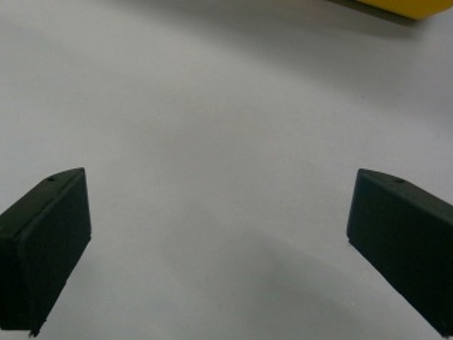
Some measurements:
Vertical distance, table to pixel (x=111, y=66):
0 inches.
